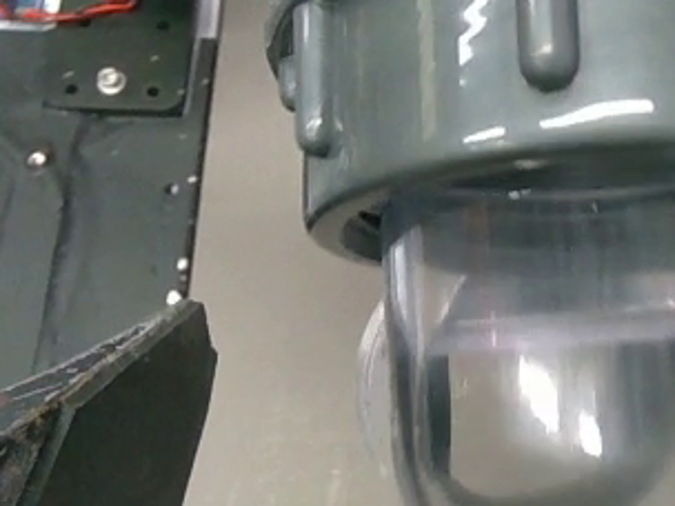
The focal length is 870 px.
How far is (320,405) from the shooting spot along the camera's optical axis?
0.411 metres

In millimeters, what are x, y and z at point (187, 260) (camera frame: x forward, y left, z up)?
(437, 70, -3)

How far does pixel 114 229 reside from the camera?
0.442m

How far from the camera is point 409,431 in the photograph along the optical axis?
86mm

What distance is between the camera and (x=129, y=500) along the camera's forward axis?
120mm

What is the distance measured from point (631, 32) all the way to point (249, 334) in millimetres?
371

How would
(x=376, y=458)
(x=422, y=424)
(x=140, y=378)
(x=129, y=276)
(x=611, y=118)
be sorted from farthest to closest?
(x=129, y=276)
(x=376, y=458)
(x=140, y=378)
(x=422, y=424)
(x=611, y=118)

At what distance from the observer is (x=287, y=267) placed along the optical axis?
1.423 ft

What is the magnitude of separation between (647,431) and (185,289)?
37.4 centimetres

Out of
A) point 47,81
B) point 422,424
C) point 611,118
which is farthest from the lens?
point 47,81

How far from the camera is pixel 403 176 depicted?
2.83 inches

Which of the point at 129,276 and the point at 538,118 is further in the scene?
the point at 129,276

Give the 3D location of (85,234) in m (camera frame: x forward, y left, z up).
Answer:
(0.441, 0.118, 0.010)

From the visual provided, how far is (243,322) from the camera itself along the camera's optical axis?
426 millimetres

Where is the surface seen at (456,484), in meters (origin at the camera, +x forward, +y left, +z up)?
(0.082, -0.011, -0.022)

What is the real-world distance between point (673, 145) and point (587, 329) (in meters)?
0.020

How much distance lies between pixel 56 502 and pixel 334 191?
48 mm

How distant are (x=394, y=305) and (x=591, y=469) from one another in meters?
0.025

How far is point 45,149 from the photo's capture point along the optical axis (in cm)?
45.6

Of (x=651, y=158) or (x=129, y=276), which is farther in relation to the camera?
(x=129, y=276)

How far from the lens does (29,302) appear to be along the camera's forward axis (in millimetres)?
430

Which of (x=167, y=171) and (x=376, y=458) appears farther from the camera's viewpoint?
(x=167, y=171)

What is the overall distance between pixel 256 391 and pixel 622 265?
0.353 meters
